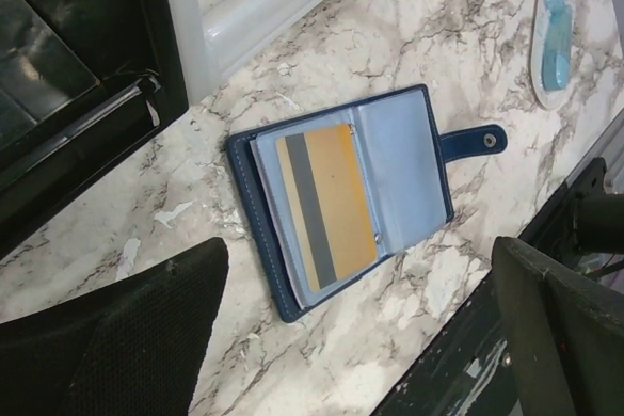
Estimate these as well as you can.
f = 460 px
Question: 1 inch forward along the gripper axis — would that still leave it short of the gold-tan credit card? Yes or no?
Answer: yes

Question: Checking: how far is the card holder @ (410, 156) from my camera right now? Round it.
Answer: About 12 inches from the camera.

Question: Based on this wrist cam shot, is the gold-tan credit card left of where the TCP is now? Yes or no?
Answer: yes

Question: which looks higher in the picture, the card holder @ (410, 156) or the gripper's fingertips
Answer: In the picture, the card holder @ (410, 156) appears higher than the gripper's fingertips.

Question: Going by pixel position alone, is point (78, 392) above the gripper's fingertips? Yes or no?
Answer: No.

